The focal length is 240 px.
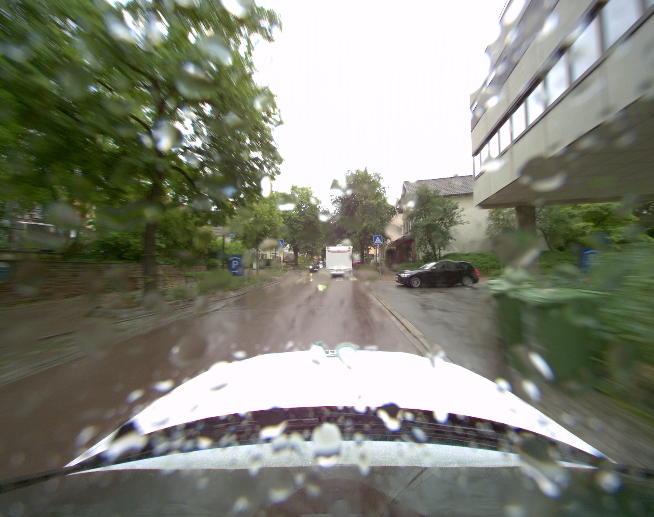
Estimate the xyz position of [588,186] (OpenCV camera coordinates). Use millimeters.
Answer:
(13876, -3772, 13213)

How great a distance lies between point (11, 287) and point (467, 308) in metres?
14.2

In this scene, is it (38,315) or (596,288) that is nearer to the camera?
(596,288)

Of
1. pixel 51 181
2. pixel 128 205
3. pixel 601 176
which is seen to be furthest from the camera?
pixel 601 176

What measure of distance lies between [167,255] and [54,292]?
41.1 feet

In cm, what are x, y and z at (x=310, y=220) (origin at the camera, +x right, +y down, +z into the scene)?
(-317, -541, 3712)

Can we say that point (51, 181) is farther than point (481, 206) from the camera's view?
No

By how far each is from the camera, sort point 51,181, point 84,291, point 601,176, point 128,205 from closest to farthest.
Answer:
point 51,181, point 128,205, point 84,291, point 601,176

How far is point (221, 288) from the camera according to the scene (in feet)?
35.8

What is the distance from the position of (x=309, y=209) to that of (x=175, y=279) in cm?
2316

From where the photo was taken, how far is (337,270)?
2033cm

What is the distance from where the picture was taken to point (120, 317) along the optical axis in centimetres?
649

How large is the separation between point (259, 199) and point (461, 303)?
356 inches

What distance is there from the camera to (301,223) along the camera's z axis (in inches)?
1470

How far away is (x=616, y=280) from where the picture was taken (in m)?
2.64

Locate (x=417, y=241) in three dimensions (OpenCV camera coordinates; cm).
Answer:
(780, -139, 2233)

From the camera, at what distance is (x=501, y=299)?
12.5 feet

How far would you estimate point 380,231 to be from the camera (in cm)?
2422

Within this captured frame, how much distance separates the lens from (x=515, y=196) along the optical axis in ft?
48.9

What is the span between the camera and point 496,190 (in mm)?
13742

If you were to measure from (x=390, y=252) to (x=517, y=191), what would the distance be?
80.8 ft

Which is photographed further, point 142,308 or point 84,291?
point 84,291

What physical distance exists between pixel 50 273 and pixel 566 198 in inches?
1039
